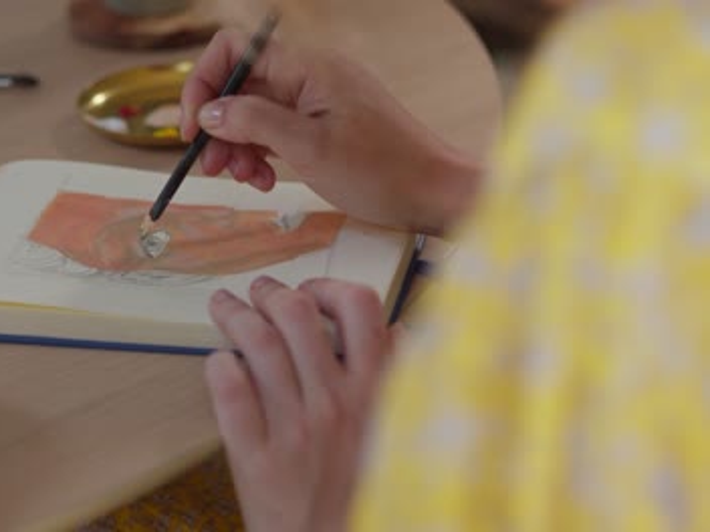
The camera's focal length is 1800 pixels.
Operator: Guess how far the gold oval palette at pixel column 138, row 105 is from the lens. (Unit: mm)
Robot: 915
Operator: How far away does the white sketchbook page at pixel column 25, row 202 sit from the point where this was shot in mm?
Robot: 804
